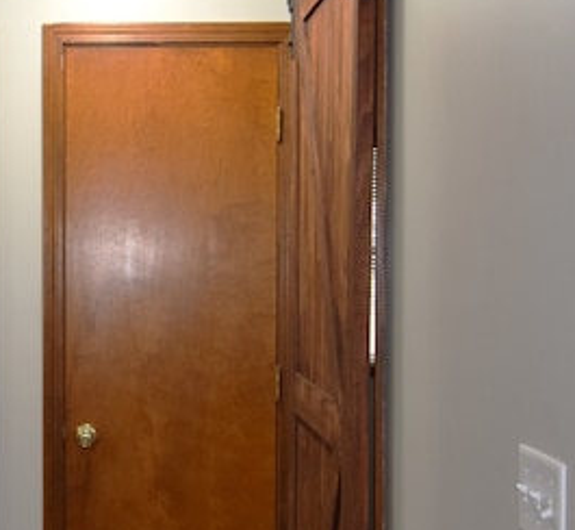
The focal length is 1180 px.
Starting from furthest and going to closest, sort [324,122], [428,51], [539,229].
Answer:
1. [324,122]
2. [428,51]
3. [539,229]

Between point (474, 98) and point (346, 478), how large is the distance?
0.92m

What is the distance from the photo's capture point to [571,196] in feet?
4.85

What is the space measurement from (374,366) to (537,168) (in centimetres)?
87

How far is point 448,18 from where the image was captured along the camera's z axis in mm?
1998

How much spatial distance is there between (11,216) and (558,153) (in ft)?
7.32

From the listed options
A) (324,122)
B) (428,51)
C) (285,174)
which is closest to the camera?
(428,51)

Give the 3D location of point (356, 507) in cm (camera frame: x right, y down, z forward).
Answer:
(14, 49, 240)

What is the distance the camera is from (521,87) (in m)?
1.65

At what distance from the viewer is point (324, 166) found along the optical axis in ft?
9.26

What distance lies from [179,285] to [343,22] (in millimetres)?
1172

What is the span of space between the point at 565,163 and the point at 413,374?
0.80 m

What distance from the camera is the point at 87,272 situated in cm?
344

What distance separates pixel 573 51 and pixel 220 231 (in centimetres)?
208

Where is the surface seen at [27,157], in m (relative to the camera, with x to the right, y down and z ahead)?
(-0.77, -0.32, 3.43)

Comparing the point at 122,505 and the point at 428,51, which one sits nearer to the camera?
the point at 428,51

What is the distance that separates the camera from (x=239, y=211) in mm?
3481

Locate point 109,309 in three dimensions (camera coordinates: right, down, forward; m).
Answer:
(-0.53, 0.13, 3.45)

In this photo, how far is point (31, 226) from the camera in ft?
11.3

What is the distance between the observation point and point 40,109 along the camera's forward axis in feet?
11.2

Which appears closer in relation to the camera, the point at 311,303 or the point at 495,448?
the point at 495,448

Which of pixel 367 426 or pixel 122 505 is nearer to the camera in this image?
pixel 367 426

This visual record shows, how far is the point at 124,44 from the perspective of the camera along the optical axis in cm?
344
